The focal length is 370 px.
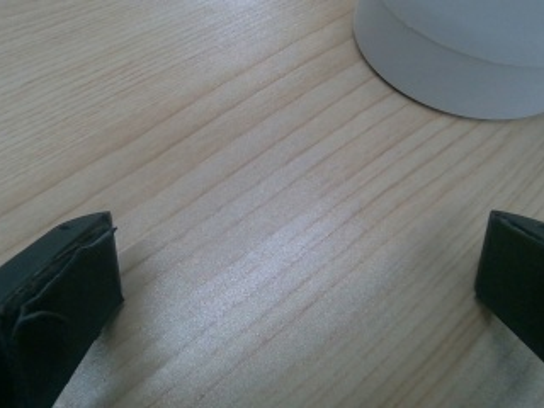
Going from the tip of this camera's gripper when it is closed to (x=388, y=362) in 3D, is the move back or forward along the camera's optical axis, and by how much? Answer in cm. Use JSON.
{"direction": "back", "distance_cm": 2.2}

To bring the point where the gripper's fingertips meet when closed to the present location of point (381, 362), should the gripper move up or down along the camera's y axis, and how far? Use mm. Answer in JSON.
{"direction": "down", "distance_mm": 32}

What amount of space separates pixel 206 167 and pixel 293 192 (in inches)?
1.10

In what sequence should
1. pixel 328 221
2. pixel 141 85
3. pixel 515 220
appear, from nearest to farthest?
pixel 515 220 → pixel 328 221 → pixel 141 85

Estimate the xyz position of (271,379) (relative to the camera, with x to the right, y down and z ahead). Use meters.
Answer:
(0.000, 0.042, 0.089)

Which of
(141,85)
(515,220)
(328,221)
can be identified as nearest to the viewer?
(515,220)

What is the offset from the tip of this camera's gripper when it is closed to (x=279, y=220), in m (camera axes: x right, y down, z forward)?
(-0.003, -0.003, -0.007)

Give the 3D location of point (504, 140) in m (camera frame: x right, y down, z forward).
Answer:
(0.075, -0.021, 0.122)

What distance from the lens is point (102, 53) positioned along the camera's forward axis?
0.441 ft

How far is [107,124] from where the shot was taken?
0.395ft

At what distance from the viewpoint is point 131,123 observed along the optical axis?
121 mm

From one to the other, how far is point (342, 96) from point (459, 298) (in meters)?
0.073

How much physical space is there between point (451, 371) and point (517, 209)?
2.05 inches

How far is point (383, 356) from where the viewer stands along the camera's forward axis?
0.092 metres

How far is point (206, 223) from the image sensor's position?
106 millimetres

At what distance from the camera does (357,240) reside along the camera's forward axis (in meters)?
0.105

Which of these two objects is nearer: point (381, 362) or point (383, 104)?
point (381, 362)

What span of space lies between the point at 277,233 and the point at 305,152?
0.029 metres

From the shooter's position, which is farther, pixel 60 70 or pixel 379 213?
pixel 60 70

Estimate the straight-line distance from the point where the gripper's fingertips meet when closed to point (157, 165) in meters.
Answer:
0.046

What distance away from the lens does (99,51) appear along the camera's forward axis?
0.135 metres

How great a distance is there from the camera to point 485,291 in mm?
91

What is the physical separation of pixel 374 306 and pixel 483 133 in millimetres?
70

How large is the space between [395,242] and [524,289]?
35 millimetres

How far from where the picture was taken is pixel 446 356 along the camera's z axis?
9.3cm

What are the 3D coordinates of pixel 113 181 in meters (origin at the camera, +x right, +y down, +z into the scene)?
(-0.049, -0.007, 0.111)

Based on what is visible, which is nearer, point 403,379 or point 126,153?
point 403,379
